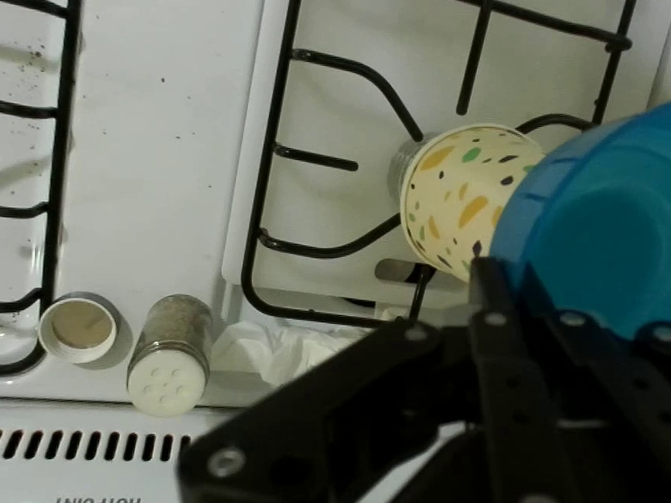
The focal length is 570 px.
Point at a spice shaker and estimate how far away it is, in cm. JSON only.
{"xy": [166, 374], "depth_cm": 30.4}
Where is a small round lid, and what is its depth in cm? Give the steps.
Position in the image: (80, 331)
Opposite edges: (47, 311), (112, 345)
Apparent size = sqrt((112 - 47)^2 + (345 - 311)^2) = 73 px
Real size: about 4.4 cm
Depth = focal length * real size / apparent size = 570 * 4.4 / 73 = 34.4 cm
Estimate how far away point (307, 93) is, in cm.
36.2
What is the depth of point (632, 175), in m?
0.20
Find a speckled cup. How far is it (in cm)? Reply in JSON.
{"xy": [464, 190], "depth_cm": 24.7}
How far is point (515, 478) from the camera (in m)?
0.07
